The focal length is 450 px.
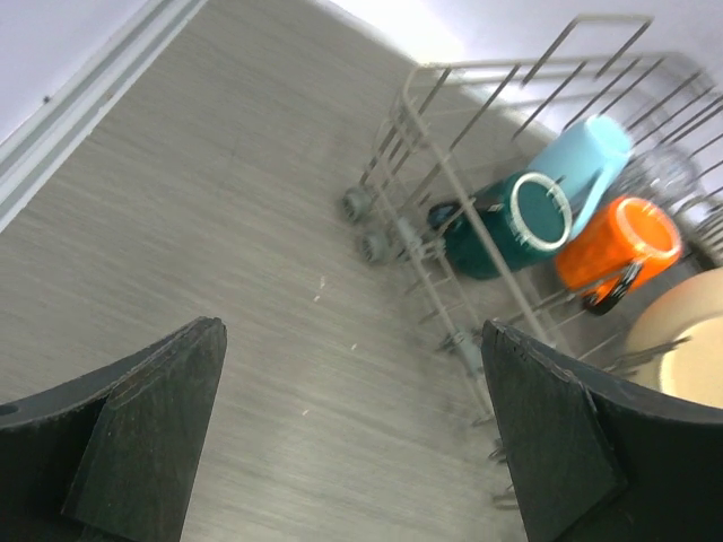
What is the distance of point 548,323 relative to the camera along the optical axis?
1.594 feet

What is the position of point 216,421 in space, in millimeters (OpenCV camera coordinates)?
(-111, 113, 335)

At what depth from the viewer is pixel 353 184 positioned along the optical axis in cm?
47.4

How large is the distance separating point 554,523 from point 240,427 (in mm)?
286

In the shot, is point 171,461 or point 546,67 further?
point 546,67

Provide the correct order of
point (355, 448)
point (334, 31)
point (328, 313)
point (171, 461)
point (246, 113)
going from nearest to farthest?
1. point (171, 461)
2. point (355, 448)
3. point (328, 313)
4. point (246, 113)
5. point (334, 31)

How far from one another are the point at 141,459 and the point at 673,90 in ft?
2.397

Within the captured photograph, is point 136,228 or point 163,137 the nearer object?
point 136,228

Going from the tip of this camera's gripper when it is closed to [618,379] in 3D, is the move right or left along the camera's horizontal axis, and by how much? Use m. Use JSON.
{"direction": "right", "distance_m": 0.057}

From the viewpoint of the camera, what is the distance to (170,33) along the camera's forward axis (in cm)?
46.7

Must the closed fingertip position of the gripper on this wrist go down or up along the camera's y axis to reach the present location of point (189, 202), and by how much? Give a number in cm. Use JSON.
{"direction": "up", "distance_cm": 8.2}

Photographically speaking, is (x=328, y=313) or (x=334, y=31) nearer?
(x=328, y=313)

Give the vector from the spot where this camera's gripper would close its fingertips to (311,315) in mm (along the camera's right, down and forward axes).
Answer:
(-43, 19, 248)

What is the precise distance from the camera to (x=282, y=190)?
1.440 feet

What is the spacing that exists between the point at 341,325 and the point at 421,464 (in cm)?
13.9

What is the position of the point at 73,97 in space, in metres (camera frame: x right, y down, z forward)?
(-0.273, -0.166, 0.414)

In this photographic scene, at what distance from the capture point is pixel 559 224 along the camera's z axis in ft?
1.275

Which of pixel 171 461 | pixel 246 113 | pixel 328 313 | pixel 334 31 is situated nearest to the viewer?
pixel 171 461

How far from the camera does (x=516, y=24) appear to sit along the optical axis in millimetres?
569

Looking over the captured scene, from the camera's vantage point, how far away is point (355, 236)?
0.449 metres

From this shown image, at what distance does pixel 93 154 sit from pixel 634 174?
0.545 meters

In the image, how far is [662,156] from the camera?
484 millimetres

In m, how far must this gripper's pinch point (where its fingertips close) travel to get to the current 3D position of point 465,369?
0.230

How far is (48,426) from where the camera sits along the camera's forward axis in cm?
6.5

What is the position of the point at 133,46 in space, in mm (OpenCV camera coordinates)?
(-237, -235, 454)

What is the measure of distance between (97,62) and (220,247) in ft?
0.804

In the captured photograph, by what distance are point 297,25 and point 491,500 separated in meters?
0.563
